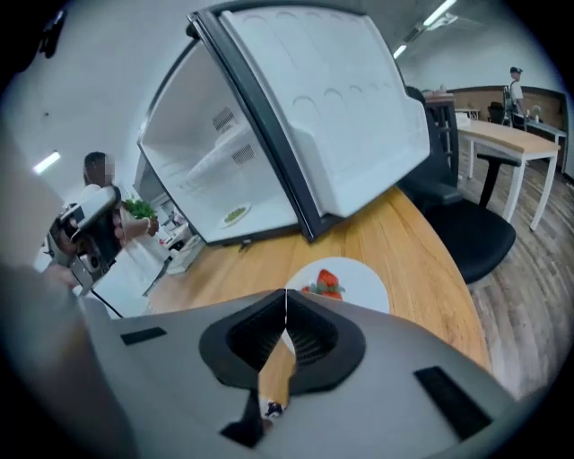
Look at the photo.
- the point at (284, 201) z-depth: 39.9 centimeters
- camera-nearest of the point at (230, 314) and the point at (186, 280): The point at (230, 314)
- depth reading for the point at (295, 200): 21.7 centimeters
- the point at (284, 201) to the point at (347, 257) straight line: 24.5 centimeters
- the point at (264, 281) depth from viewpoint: 26.5 centimeters
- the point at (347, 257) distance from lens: 22.5 centimeters
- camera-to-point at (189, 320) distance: 5.0 centimeters
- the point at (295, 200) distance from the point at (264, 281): 17.5 centimeters
